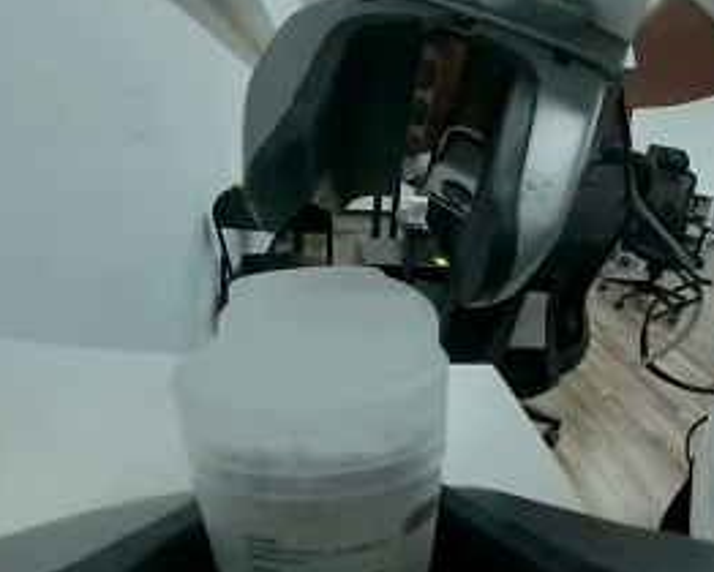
The z-distance from the camera to the surface at 671,123 is 433.1 cm.
The z-distance from the camera to the surface at 211,265 is 151.2 cm.
The z-distance from the camera to the surface at 110,12 is 63.1 cm.
